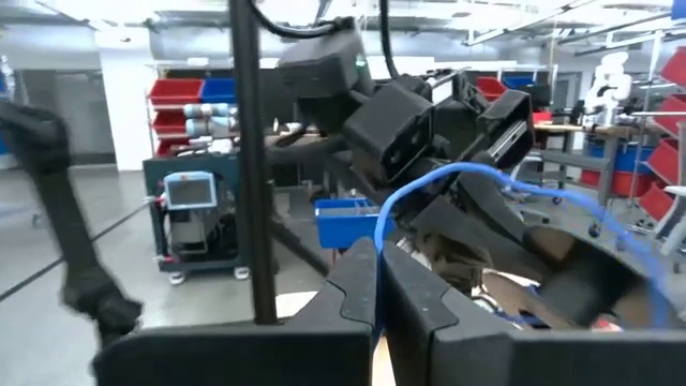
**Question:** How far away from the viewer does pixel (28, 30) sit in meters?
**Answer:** approximately 4.56 metres

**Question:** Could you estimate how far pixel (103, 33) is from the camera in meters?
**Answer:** approximately 4.69 metres

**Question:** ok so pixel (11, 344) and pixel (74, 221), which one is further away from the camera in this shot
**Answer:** pixel (11, 344)

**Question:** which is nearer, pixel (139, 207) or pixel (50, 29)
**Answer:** pixel (139, 207)

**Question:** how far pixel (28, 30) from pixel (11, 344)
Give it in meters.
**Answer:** approximately 4.75 metres

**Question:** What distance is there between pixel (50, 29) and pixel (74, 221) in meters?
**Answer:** approximately 5.86 metres

